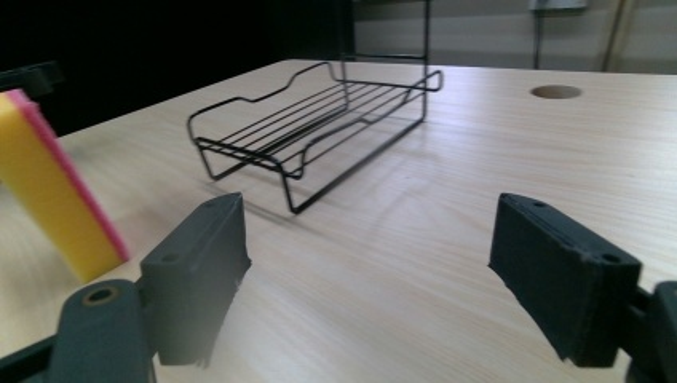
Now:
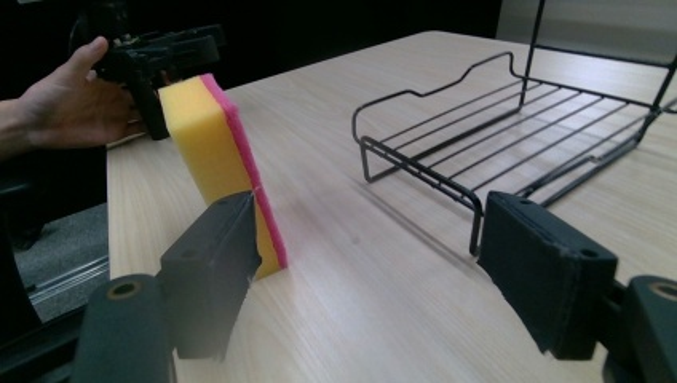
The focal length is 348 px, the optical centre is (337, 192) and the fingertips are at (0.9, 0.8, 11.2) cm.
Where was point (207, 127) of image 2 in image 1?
[2, 124]
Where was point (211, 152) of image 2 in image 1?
[15, 152]
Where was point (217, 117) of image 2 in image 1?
[12, 114]
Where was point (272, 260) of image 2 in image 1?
[110, 255]
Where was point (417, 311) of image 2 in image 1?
[244, 264]
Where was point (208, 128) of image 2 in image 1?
[3, 125]
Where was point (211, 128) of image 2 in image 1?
[8, 127]
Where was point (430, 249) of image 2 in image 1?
[261, 218]
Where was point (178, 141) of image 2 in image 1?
out of view
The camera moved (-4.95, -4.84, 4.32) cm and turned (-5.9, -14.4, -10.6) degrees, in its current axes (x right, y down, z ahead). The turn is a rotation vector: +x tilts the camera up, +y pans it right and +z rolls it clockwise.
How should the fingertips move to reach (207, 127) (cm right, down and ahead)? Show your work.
Match in image 1: (2, 124)
Lens distortion: small
With the camera's turn undone = (2, 124) rotated by (5.9, 14.4, 10.6) degrees = (150, 56)
Shift in y = 56 − 127 = -71 px
Pixels from centre = 56 − 192 = -136 px
Depth = (focal length × move down − pixels from centre × move ahead) / shift = (348 × (-4.84) − (-136) × 4.32) / (-71) = (-1684.32 − (-587.52)) / (-71) = -1096.8 / (-71) = 15.4 cm
Right of the camera = (x − centre x) × depth / focal length = (207 − 337) × 15.4 / 348 = -5.8 cm
Down from the camera = (y − centre y) × depth / focal length = (127 − 192) × 15.4 / 348 = -2.9 cm
Offset = (right, down, depth) − fingertips = (-5.8, -2.9, 15.4) − (0.9, 0.8, 11.2) = (-6.7, -3.7, 4.2) cm
Would closing now pinch that exact spot? no
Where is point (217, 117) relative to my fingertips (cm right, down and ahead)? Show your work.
Match in image 1: (12, 114)
Lens distortion: small
With the camera's turn undone = (12, 114) rotated by (5.9, 14.4, 10.6) degrees = (158, 48)
Shift in y = 48 − 117 = -69 px
Pixels from centre = 48 − 192 = -144 px
Depth = (focal length × move down − pixels from centre × move ahead) / shift = (348 × (-4.84) − (-144) × 4.32) / (-69) = (-1684.32 − (-622.08)) / (-69) = -1062.24 / (-69) = 15.4 cm
Right of the camera = (x − centre x) × depth / focal length = (217 − 337) × 15.4 / 348 = -5.3 cm
Down from the camera = (y − centre y) × depth / focal length = (117 − 192) × 15.4 / 348 = -3.3 cm
Offset = (right, down, depth) − fingertips = (-5.3, -3.3, 15.4) − (0.9, 0.8, 11.2) = (-6.2, -4.1, 4.2) cm
Would closing now pinch that exact spot? no
